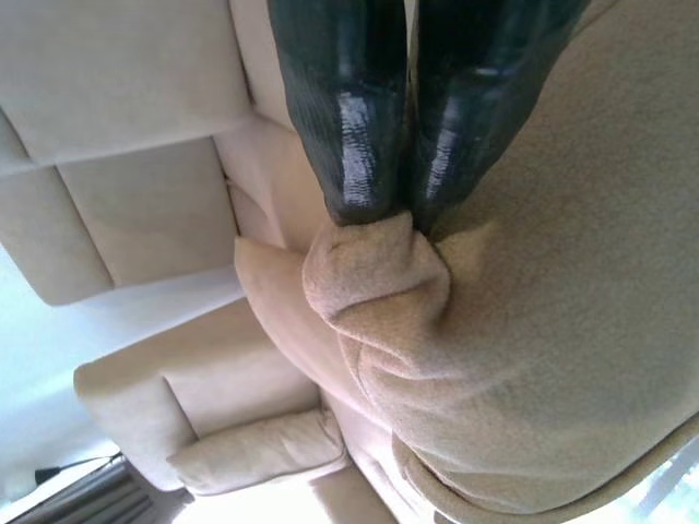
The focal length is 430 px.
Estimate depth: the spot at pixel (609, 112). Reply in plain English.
The spot at pixel (609, 112) is at a depth of 9.9 centimeters.

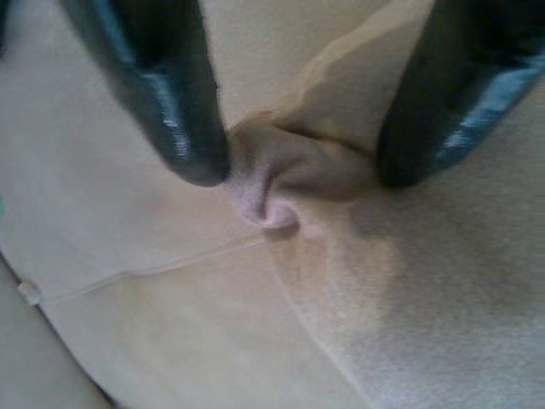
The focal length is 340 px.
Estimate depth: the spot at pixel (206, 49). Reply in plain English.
The spot at pixel (206, 49) is at a depth of 6.2 centimeters.

